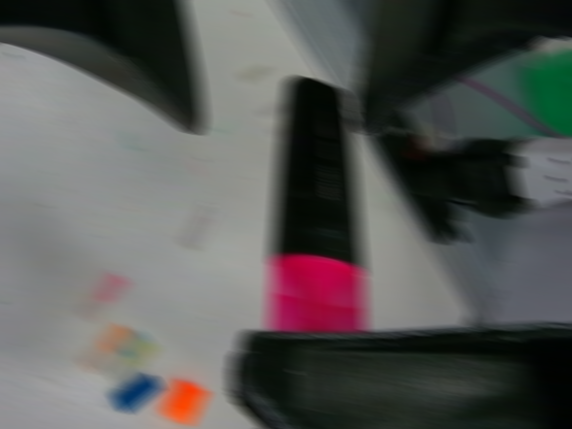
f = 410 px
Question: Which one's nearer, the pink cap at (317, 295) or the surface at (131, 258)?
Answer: The pink cap at (317, 295).

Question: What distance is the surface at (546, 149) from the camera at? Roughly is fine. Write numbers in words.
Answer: Forty-one centimetres.

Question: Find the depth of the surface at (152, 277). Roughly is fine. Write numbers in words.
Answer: Thirty-three centimetres.

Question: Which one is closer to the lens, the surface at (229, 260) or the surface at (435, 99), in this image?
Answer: The surface at (229, 260).

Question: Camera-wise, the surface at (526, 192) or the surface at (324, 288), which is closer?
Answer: The surface at (324, 288).

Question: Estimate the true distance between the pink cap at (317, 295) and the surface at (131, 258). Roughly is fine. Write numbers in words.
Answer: Twenty-six centimetres.

